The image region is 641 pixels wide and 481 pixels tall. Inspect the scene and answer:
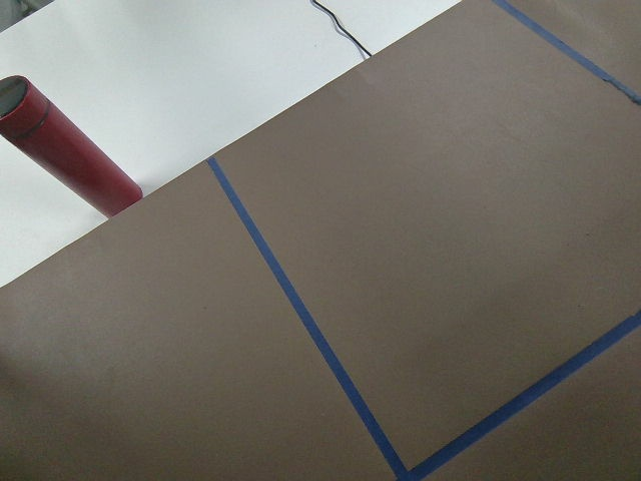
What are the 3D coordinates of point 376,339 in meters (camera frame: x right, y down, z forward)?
(0.050, 0.087, 0.422)

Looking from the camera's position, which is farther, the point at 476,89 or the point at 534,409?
the point at 476,89

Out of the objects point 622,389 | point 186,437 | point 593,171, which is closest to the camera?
point 622,389

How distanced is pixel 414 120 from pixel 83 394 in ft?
1.460

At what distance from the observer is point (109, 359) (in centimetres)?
46.8

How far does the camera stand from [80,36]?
88.8 centimetres

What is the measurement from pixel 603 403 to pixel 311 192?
32.5 centimetres

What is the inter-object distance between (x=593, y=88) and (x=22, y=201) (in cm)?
79.9

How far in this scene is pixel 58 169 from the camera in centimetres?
56.3

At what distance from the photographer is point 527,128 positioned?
484 millimetres

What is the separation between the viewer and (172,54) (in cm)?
81.2

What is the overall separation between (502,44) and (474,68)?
47mm

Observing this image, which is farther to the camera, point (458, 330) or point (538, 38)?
point (538, 38)

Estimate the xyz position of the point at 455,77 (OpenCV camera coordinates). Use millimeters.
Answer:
(153, -189, 531)

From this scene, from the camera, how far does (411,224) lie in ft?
1.521

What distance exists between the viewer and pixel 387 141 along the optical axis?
0.512 meters

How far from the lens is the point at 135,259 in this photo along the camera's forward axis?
1.683ft

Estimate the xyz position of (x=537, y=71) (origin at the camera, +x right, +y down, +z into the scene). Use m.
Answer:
(0.238, -0.189, 0.512)

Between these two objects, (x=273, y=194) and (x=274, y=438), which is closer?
(x=274, y=438)

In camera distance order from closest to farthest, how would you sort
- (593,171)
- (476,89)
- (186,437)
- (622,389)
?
(622,389), (186,437), (593,171), (476,89)

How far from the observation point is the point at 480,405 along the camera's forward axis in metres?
0.382

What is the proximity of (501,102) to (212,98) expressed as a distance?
448 millimetres
